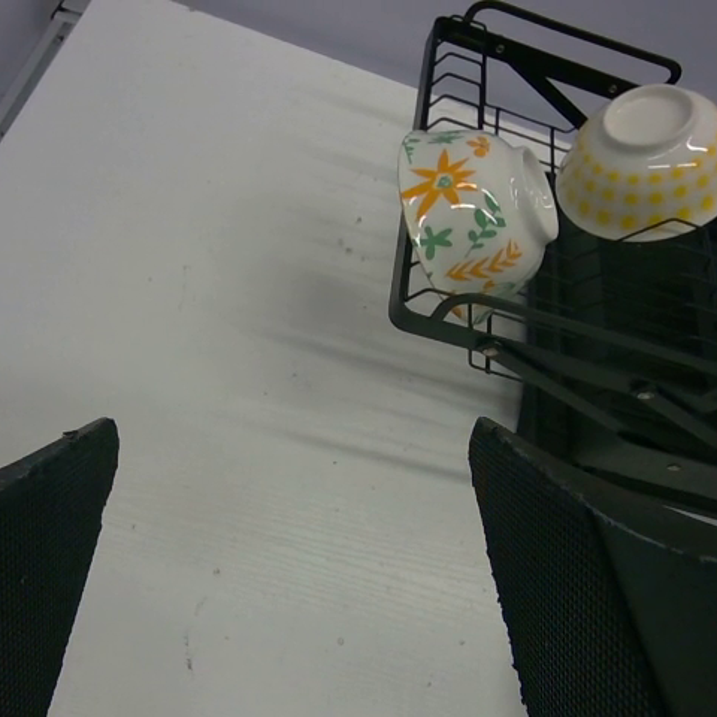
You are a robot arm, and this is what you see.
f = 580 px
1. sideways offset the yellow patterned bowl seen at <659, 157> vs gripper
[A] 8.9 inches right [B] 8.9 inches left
A
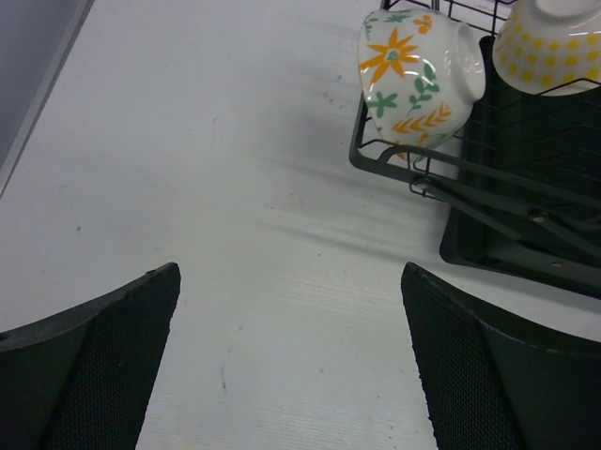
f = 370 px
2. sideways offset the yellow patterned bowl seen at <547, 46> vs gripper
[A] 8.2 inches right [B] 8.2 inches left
A
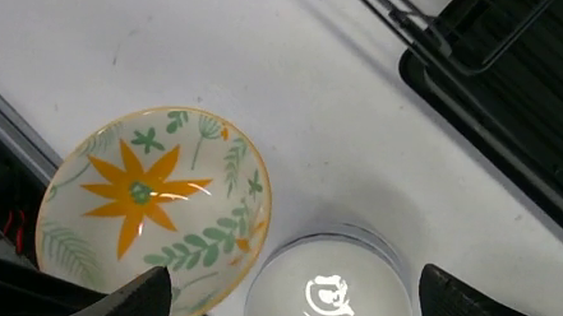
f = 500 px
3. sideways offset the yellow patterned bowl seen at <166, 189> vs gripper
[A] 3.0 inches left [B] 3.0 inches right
A
